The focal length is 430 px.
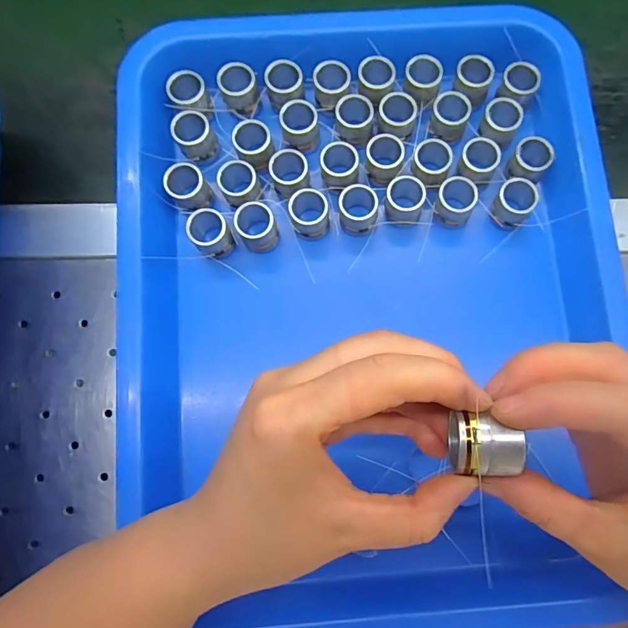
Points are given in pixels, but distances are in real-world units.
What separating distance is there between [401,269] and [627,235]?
157 mm

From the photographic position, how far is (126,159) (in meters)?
0.294

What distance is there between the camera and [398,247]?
1.027 ft

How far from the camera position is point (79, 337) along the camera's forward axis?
303mm

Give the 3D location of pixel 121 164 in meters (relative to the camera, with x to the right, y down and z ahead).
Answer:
(-0.115, -0.088, 0.294)

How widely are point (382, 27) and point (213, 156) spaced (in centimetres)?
14.2

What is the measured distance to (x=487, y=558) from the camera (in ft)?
0.778

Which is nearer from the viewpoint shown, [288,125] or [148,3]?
[288,125]

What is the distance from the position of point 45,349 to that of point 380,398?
0.257m

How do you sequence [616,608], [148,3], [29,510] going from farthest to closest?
[148,3] → [29,510] → [616,608]

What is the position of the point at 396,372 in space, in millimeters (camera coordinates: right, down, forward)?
(27, 19, 135)

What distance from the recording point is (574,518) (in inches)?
5.50

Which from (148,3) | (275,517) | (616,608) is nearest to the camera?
(275,517)

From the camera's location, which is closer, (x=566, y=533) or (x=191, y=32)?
(x=566, y=533)

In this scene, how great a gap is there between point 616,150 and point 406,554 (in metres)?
0.322

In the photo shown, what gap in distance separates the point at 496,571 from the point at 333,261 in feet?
0.745

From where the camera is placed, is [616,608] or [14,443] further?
[14,443]

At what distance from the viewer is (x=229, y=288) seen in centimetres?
30.0

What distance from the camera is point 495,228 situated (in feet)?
0.962

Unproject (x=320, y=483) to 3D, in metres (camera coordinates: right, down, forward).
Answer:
(0.003, 0.058, 0.140)

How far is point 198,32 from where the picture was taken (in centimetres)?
31.1

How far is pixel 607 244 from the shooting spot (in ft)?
0.818

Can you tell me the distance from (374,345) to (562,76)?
25.2 cm
